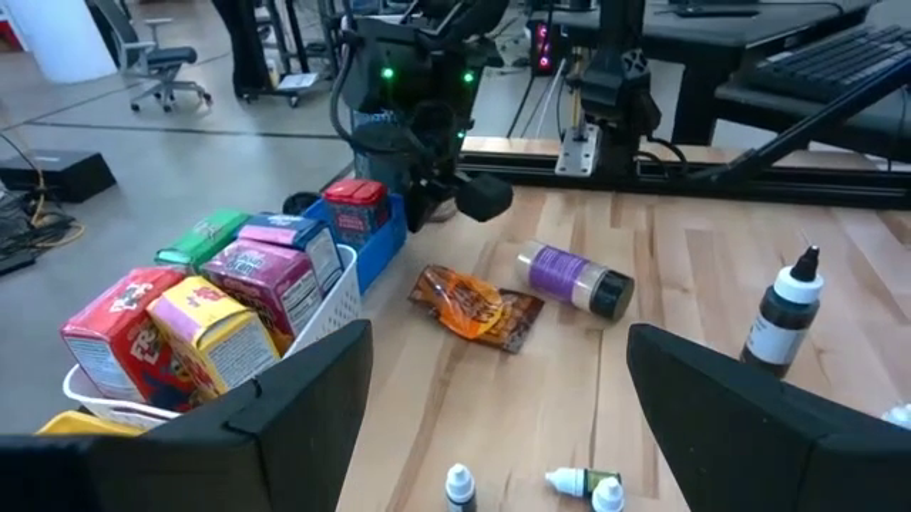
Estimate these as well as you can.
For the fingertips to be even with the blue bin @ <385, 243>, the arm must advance 400 millimetres.
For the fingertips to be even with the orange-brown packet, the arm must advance 309 millimetres.
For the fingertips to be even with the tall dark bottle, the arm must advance 202 millimetres.
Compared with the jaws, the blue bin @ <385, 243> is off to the left.
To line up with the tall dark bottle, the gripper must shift right.
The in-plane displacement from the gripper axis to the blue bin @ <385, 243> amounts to 96 millimetres to the left and 105 millimetres down.
